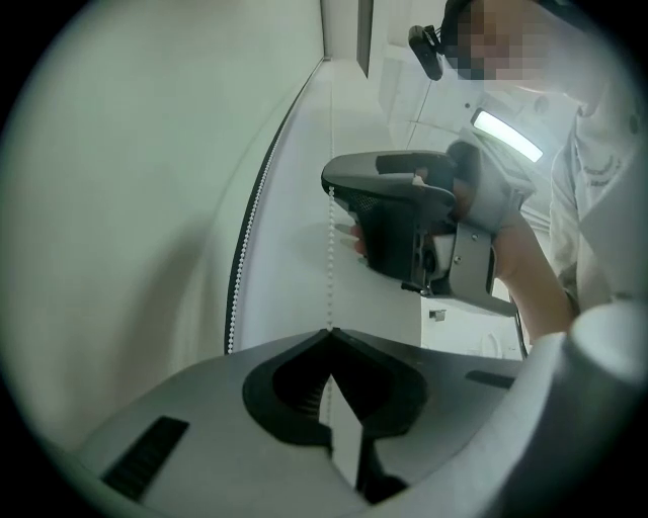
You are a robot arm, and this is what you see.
- What is the depth value of the spot at (358, 355) (cm)? Digits only.
= 7.5
- Say which is more distant from the camera: the spot at (294, 255) or the spot at (408, 285).
= spot at (294, 255)
- how far the spot at (408, 285) from the spot at (282, 285)
[cm] Digits only.
= 13.8
- Please tell me the depth of the spot at (282, 285) as seen from the camera. [cm] Digits only.
= 17.8
- Depth of the spot at (380, 259) from the viewer (cm)? Digits only.
= 13.8
- Taking depth into account, what's the distance between the spot at (358, 355) and the spot at (449, 174) (cm)? Digits only.
= 13.7
- From the spot at (294, 255), how far is the spot at (380, 259) (cm)? Digits only.
= 10.3
- From where this photo was taken, how far away is the spot at (449, 174) (cm)? Digits only.
= 8.6
